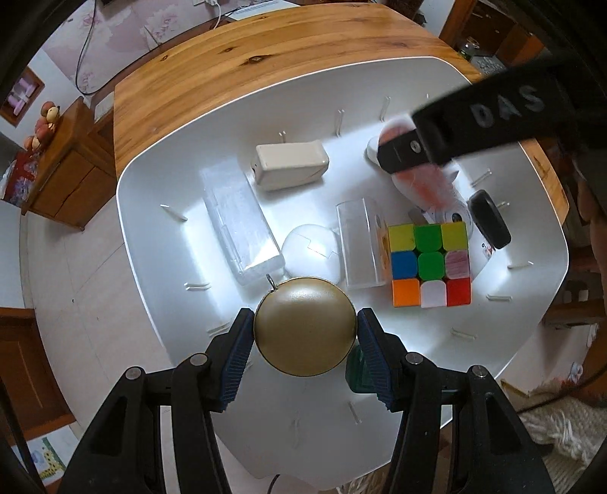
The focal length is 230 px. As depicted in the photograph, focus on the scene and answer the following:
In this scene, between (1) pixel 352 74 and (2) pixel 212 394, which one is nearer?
(2) pixel 212 394

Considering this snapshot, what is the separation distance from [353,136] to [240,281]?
0.173 metres

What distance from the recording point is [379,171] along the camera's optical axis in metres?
0.199

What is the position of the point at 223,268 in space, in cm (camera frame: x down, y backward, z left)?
(1.2, -18.2, 6.6)

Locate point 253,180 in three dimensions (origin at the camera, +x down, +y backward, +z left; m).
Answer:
(-0.064, -0.194, 0.044)

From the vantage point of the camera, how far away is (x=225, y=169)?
0.453ft

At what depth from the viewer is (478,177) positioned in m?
0.187

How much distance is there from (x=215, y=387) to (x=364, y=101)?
8.92 inches

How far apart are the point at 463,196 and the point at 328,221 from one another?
0.149 m

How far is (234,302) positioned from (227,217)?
0.249 feet

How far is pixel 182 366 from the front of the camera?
6.7 cm

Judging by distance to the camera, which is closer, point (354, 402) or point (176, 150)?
point (176, 150)

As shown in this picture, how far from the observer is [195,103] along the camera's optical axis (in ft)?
0.707

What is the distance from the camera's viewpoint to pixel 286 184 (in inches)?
7.12

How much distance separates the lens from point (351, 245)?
0.152 metres

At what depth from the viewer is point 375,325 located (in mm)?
97

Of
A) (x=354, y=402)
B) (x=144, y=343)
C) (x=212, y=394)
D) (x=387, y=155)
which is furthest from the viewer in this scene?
(x=144, y=343)

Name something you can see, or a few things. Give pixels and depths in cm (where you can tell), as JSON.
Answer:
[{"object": "black disc", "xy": [489, 219], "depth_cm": 16.0}, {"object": "white bin", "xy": [125, 178], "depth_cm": 11.0}, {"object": "gold ball", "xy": [303, 326], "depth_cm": 10.6}, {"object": "clear box", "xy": [357, 242]}, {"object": "clear case", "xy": [239, 228]}, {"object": "pink dispenser", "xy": [425, 186]}]
